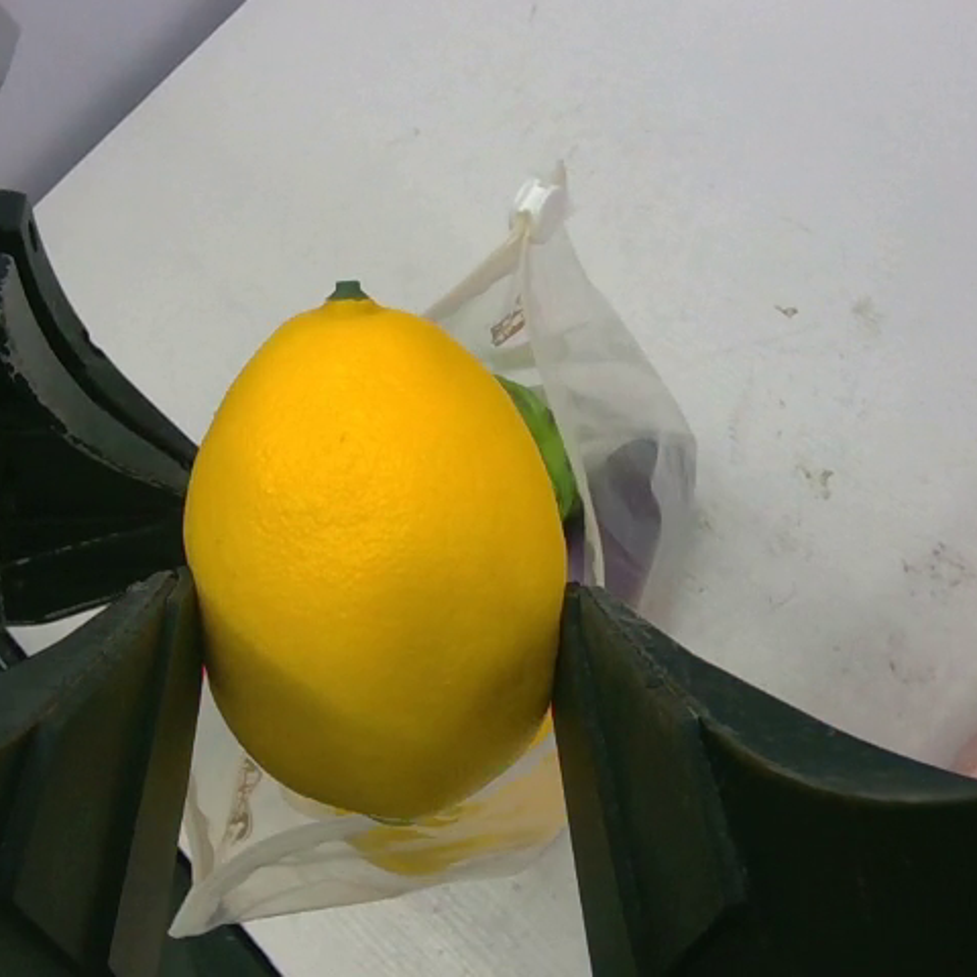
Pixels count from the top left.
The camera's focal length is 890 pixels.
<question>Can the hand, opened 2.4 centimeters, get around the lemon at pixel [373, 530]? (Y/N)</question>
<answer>N</answer>
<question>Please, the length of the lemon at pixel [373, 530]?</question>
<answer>It's 8.3 centimeters long.</answer>
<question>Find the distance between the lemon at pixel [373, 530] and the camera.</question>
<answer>Roughly 12.4 centimeters from the viewpoint.</answer>
